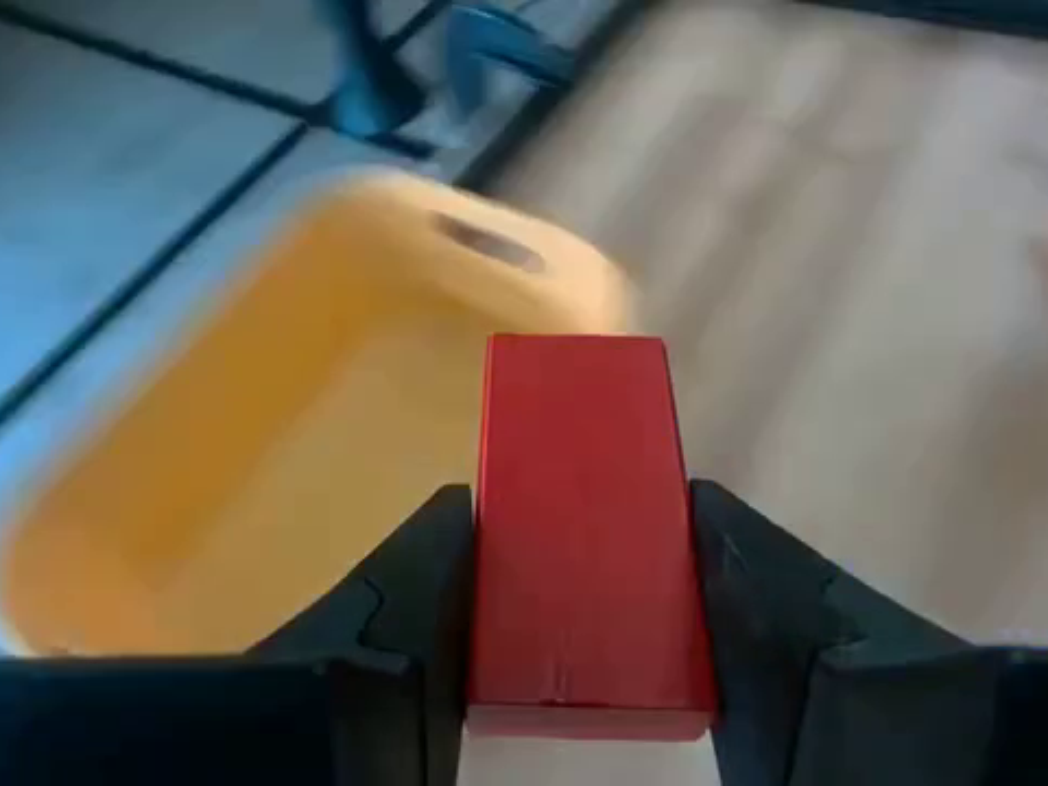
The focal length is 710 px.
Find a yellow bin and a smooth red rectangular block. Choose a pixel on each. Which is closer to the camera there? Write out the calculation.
Yellow bin: at (243, 457), depth: about 27.9 cm
Smooth red rectangular block: at (584, 525), depth: about 9.2 cm
Compare the depths: 9.2 < 27.9
Closer: smooth red rectangular block
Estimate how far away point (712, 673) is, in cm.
8.3
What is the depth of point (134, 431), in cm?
23.5
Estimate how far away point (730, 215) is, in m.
0.338
